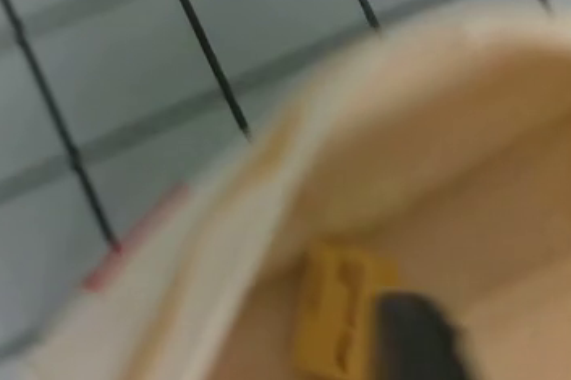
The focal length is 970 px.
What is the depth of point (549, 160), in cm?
29.2
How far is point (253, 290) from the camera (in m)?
0.286
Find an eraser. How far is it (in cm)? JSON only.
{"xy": [338, 314], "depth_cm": 27.8}
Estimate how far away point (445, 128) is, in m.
0.281
